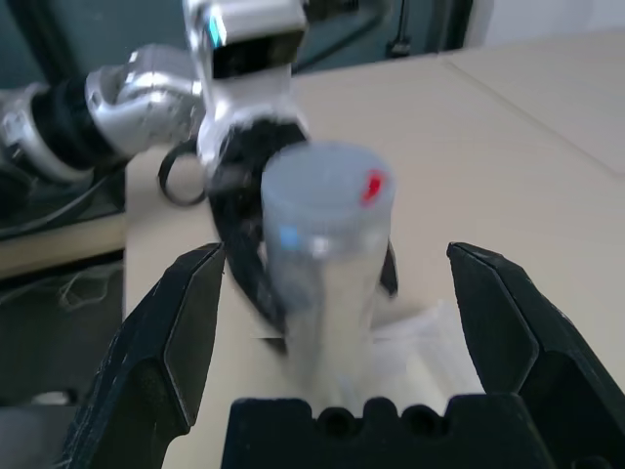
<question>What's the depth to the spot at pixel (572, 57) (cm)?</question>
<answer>The depth is 76.1 centimeters.</answer>
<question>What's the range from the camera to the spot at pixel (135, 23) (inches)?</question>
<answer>It's roughly 45.6 inches from the lens.</answer>
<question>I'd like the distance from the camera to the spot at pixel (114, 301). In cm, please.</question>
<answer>127.8 centimeters.</answer>
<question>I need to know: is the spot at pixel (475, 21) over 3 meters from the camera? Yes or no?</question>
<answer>No</answer>
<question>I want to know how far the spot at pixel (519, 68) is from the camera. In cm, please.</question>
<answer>About 72.8 centimeters.</answer>
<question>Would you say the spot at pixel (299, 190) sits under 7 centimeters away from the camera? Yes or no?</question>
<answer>No</answer>
